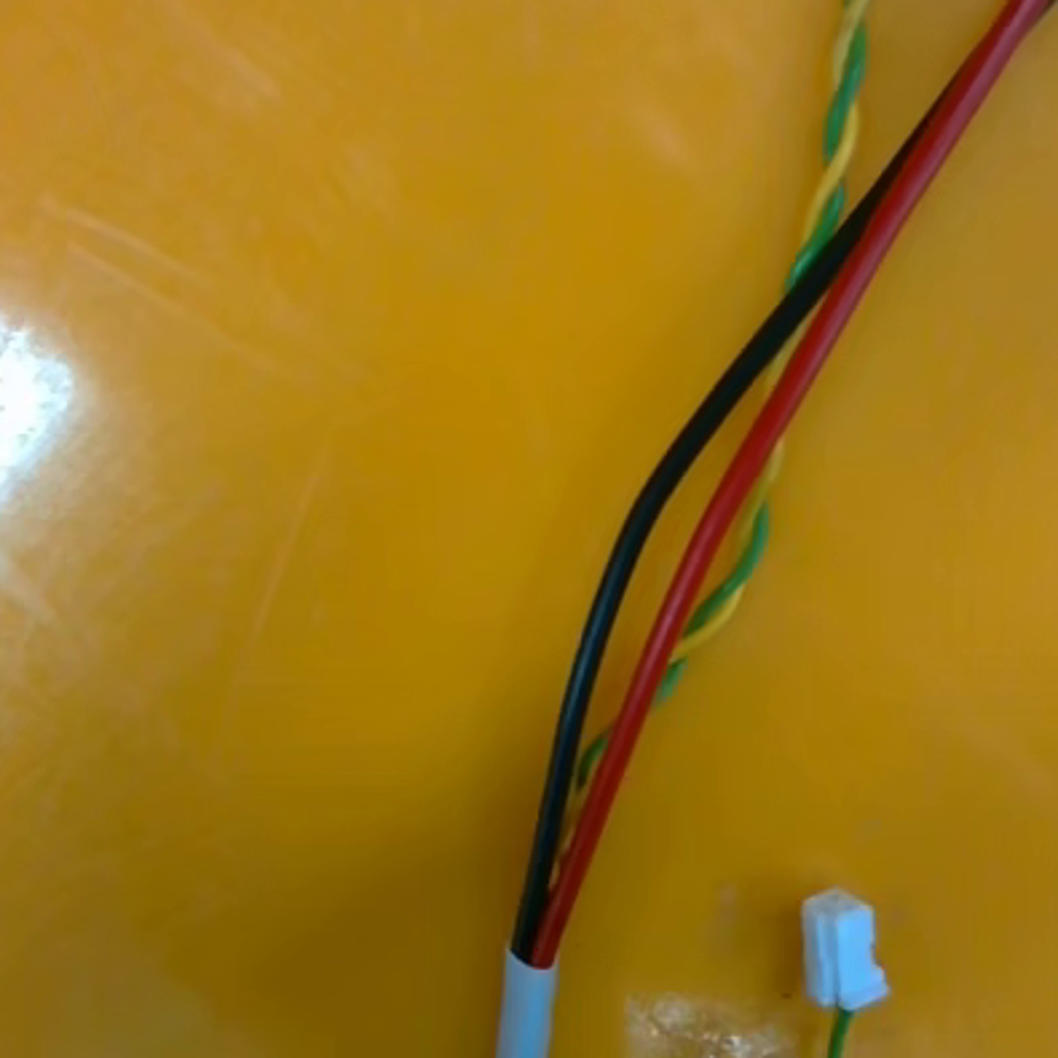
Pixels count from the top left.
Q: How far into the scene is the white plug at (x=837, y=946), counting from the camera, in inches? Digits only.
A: 3.4
